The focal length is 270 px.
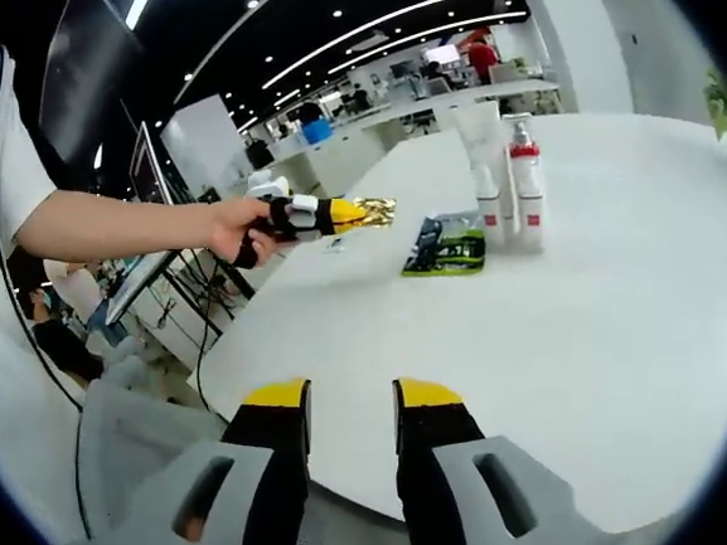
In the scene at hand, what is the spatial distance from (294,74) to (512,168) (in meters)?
5.972

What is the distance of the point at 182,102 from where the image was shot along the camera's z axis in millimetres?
3130

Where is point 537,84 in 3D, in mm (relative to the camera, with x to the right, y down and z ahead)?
(1710, -1776, 1661)

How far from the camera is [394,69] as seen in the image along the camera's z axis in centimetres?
426.5

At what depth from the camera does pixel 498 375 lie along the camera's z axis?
20.2cm

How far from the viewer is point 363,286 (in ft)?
1.267

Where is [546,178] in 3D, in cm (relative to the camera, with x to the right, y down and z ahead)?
(35.3, -17.7, 40.0)

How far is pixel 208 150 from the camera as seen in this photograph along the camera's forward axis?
3.572 meters

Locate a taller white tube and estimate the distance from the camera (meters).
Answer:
[480,129], 0.253 meters

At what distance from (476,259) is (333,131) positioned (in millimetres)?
3313

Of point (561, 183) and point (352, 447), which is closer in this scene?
point (352, 447)

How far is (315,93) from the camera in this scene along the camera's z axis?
470.6 centimetres

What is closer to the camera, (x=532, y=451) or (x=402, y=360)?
(x=532, y=451)

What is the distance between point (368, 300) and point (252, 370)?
0.191 m

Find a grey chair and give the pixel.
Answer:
(122, 433)

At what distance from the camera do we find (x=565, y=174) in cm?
38.2

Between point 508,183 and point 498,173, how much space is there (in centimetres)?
1.9

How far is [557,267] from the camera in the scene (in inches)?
10.01

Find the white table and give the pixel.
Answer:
(576, 345)

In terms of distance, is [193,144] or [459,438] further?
[193,144]
